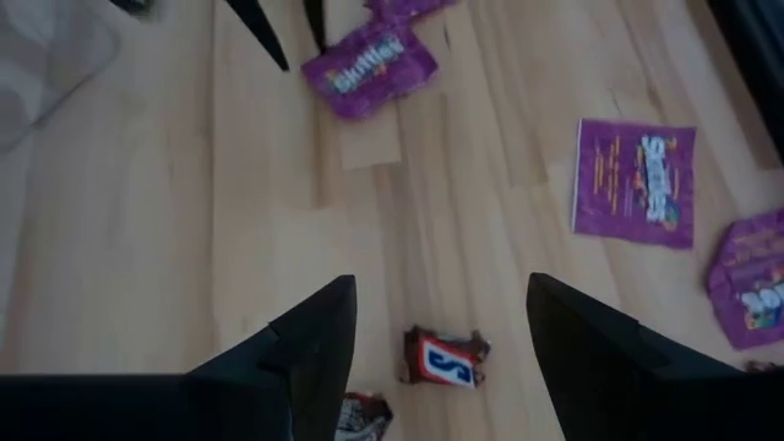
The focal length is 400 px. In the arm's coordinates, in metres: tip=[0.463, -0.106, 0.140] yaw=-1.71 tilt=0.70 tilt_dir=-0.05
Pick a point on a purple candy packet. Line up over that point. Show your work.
Purple candy packet: pixel (380, 65)
Going straight down, the gripper lands at: (430, 328)
Error right in the image ≈ -0.033 m
Error up in the image ≈ 0.187 m
Image right, in the arm's axes = (cos(yaw), sin(yaw)) = (cos(-1.71), sin(-1.71)) = (-0.139, -0.990)
Image up, in the arm's axes = (-sin(yaw), cos(yaw)) = (0.990, -0.139)
Move = error right × image right + error up × image up = -0.033 × (-0.139, -0.990) + 0.187 × (0.990, -0.139) = (0.190, 0.007) m
Target = tip + move = (0.463, -0.106) + (0.190, 0.007) = (0.653, -0.099) m
Distance to move = √(0.190² + 0.007²) = 0.190 m
Lined up before moving (within 0.02 m)? 0.190 ≥ 0.02, so no
